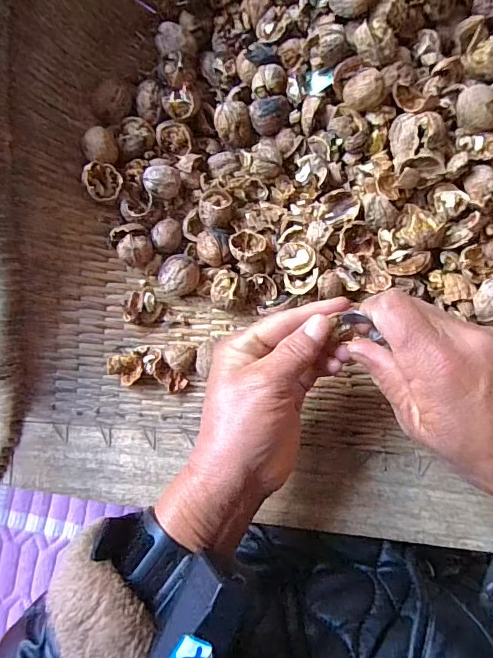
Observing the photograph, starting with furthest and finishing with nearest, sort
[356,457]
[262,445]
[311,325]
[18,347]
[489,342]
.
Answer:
[18,347] → [356,457] → [311,325] → [262,445] → [489,342]

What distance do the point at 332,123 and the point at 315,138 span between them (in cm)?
1.7

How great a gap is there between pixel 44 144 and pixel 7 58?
61 mm

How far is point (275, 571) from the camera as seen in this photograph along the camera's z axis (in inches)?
11.80

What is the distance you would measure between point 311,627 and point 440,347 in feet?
0.61

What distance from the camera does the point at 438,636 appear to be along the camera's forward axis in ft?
0.79

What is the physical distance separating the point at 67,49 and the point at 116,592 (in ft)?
1.35

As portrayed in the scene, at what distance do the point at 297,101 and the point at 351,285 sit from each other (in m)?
0.17

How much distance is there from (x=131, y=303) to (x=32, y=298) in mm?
78

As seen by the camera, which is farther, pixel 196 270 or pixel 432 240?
pixel 196 270

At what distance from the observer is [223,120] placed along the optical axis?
364 millimetres

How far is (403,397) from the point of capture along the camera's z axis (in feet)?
0.73

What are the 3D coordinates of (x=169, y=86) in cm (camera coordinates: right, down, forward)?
(-6.8, -21.4, 37.7)

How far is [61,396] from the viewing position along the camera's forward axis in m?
0.35

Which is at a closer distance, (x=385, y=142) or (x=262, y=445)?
(x=262, y=445)

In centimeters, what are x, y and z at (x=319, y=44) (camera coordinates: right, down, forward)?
(5.9, -22.8, 34.2)

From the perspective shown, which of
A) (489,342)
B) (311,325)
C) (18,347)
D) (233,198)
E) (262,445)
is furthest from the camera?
(233,198)

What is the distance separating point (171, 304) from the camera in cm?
37.9

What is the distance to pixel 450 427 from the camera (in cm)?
20.3

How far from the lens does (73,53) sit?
1.224 ft

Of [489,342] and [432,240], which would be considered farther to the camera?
[432,240]

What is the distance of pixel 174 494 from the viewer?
24.1cm

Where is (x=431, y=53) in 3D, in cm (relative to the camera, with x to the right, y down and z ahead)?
(15.2, -22.6, 35.0)
